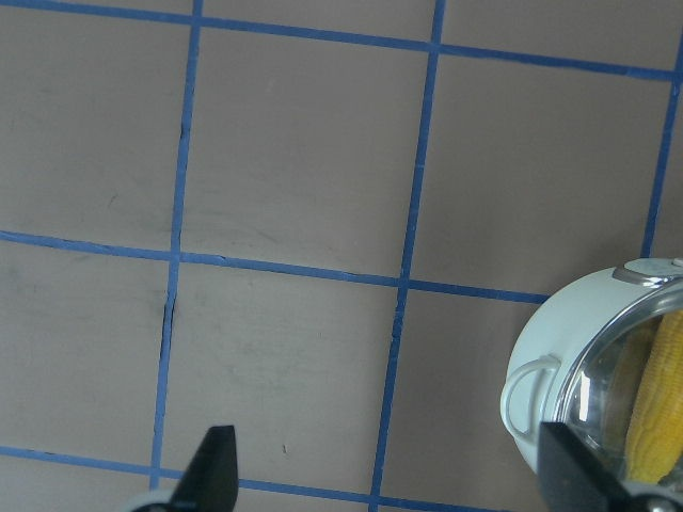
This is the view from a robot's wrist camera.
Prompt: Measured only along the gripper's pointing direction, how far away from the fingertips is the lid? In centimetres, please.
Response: The lid is 31.3 cm ahead.

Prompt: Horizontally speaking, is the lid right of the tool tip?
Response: yes

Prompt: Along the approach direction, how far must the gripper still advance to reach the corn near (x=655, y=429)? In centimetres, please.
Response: 25.8 cm along the approach axis.

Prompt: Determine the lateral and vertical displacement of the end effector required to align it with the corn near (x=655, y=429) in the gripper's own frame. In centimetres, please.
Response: You'd move 26.0 cm to the right and 12.1 cm down.

